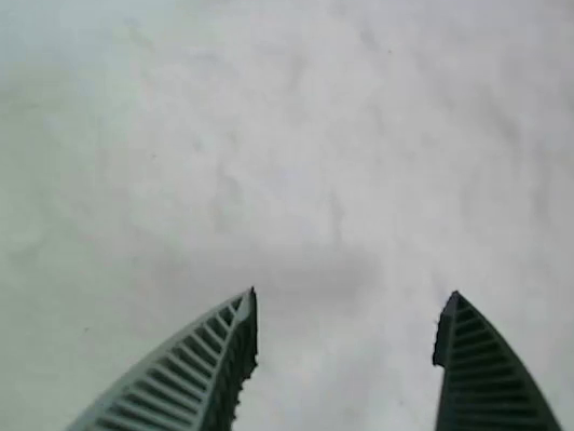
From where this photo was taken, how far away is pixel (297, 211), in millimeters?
153mm.

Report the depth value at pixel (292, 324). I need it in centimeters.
15.2cm.

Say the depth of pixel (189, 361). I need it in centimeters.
9.9cm.

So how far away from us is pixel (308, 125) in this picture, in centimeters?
15.3cm.

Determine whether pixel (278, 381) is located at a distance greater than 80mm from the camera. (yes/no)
Yes.

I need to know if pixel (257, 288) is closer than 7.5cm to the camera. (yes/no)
No.

